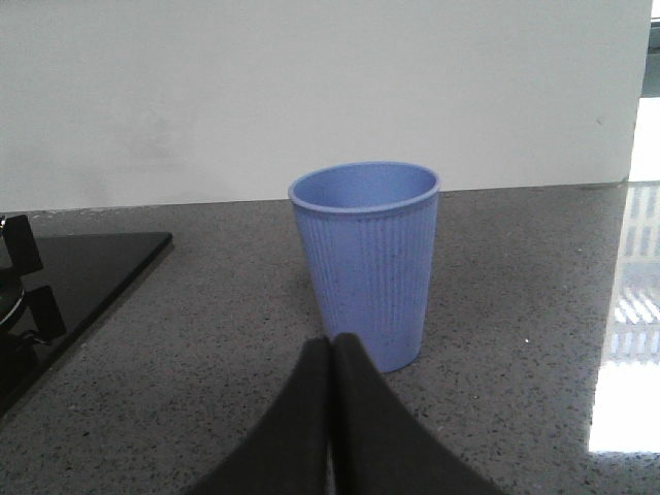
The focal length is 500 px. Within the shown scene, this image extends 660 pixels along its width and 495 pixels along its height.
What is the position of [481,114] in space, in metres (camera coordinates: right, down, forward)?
(0.149, -0.124, 0.514)

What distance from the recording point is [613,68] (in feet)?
1.564

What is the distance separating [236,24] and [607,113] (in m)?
0.378

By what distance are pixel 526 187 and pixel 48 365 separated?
1.514 ft

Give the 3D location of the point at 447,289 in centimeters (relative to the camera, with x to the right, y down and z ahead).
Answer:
(8.2, 3.8, 36.9)

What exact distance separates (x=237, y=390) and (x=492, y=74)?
1.259 feet

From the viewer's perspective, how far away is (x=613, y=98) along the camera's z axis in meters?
0.488

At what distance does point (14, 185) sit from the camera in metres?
0.622

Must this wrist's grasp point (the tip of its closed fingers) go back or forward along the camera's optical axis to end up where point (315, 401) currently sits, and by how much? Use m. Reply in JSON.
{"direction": "back", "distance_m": 0.033}

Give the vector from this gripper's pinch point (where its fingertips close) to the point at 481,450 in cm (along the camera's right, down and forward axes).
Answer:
(6.8, 6.7, 11.9)

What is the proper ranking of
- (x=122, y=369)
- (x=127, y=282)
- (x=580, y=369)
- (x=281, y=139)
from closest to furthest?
(x=580, y=369), (x=122, y=369), (x=127, y=282), (x=281, y=139)

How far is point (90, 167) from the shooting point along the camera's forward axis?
0.597 metres

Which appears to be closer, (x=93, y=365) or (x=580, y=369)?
(x=580, y=369)

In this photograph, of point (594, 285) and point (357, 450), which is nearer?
point (357, 450)

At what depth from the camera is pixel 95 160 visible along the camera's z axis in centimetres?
59.2

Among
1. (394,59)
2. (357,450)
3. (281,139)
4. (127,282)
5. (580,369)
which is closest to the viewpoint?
(357,450)

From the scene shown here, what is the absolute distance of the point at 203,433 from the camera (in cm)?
26.1

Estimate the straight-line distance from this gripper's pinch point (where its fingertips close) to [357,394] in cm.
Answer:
3.1

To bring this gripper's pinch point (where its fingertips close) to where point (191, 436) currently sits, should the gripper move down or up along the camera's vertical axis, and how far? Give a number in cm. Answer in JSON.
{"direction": "down", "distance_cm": 7.0}

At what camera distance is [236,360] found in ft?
1.029

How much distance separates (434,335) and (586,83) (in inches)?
12.67

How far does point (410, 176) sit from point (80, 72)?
1.432 feet

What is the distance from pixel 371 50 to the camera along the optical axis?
504 mm

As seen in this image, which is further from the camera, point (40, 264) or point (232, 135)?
point (232, 135)

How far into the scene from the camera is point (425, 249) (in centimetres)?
26.0

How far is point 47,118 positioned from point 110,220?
0.462 feet

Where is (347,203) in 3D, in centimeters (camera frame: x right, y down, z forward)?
(0.8, -2.0, 30.8)
